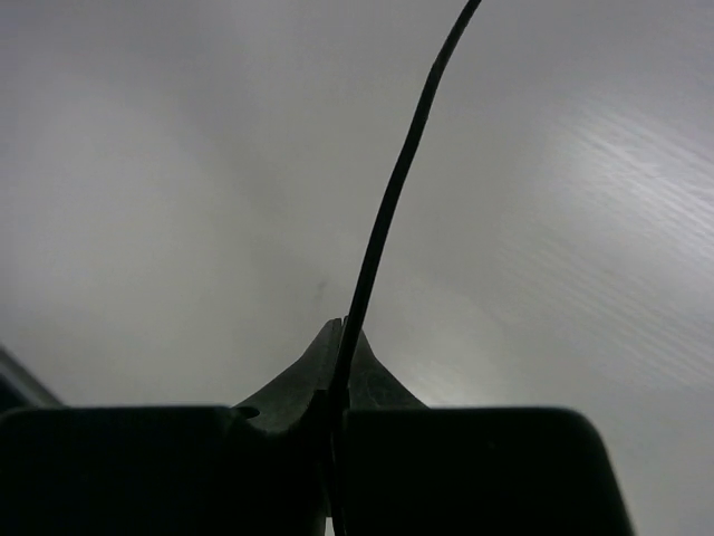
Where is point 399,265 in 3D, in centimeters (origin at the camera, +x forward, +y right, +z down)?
(23.7, 2.2, -0.3)

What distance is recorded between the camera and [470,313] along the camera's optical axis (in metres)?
0.23

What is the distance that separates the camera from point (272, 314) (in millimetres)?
262

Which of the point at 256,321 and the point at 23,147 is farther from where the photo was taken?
the point at 23,147

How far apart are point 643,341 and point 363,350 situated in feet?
0.53

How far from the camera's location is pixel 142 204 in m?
0.28

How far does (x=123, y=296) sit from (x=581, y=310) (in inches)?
11.00

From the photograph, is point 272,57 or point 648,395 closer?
point 648,395

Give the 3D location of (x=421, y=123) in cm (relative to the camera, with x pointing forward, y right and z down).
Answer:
(22.6, 3.2, -7.6)

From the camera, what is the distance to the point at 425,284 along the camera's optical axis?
233mm

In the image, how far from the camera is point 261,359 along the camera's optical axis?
10.52 inches

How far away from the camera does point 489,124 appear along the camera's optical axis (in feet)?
0.71

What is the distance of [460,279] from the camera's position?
0.748 ft

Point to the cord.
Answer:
(391,212)

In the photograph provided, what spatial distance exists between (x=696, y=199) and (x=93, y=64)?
35.3 centimetres

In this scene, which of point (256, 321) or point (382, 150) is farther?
point (256, 321)

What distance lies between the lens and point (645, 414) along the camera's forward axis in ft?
0.68

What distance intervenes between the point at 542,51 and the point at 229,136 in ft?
0.57
